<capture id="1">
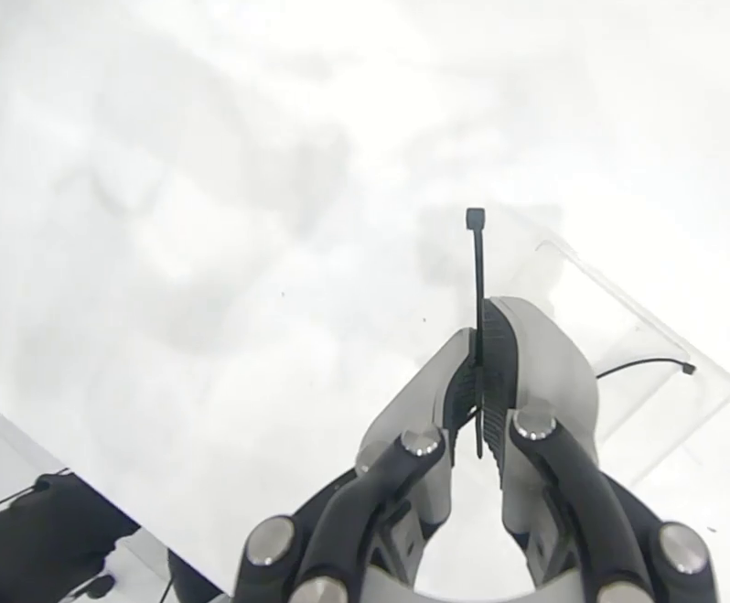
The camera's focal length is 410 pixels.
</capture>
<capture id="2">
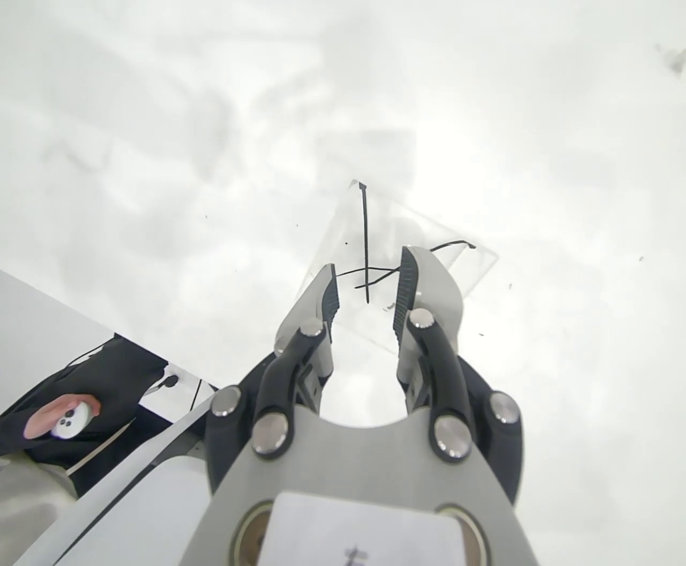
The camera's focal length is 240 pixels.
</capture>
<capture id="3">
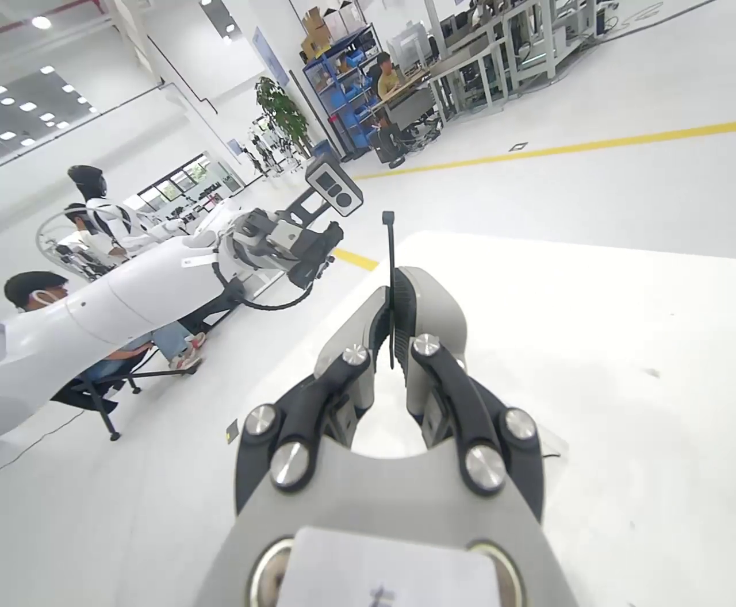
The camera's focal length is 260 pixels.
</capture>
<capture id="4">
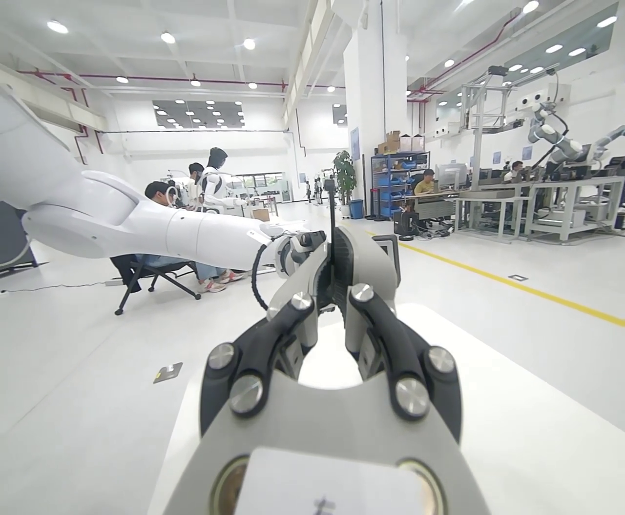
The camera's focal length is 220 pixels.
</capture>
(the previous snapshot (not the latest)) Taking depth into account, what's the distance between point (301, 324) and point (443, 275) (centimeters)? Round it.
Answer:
165
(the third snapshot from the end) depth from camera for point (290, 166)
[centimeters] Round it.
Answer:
17
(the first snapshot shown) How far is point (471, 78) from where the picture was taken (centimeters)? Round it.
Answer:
18
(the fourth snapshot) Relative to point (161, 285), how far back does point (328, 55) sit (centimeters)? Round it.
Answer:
269
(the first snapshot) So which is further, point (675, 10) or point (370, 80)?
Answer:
point (370, 80)
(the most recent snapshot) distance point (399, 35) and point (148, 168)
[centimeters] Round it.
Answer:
735
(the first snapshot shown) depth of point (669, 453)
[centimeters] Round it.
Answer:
15
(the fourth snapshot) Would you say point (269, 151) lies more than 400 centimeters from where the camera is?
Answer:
yes
